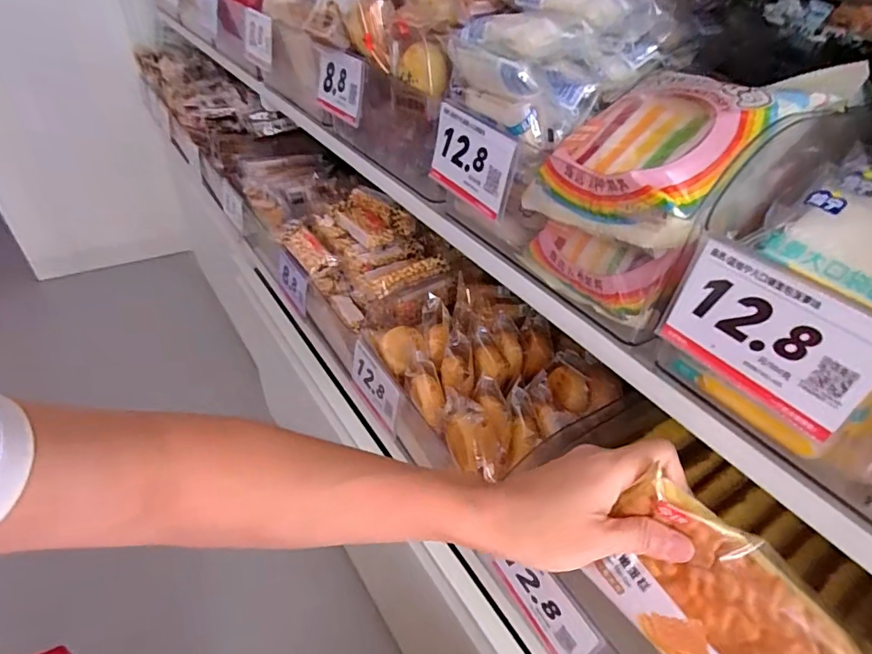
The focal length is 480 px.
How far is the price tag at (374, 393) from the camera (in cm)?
51.2
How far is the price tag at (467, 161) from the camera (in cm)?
38.4
